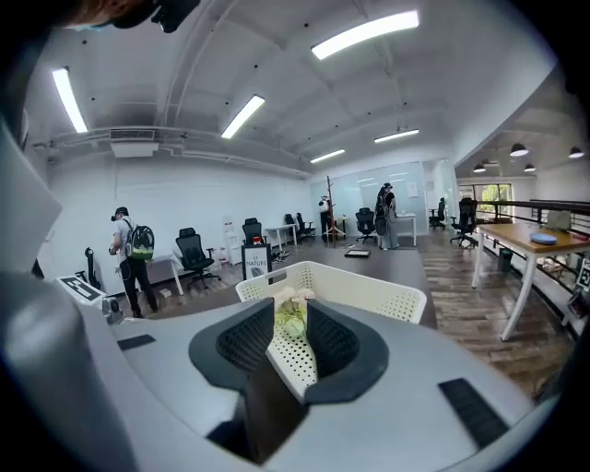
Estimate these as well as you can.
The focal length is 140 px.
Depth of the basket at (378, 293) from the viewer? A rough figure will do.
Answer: 26 centimeters
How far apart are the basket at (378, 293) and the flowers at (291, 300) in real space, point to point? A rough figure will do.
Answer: 23 centimeters
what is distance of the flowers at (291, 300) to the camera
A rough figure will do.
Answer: 37 centimeters
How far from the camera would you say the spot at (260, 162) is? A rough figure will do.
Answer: 383 centimeters
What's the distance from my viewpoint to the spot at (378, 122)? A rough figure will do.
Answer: 299 centimeters
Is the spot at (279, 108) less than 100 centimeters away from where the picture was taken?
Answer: no
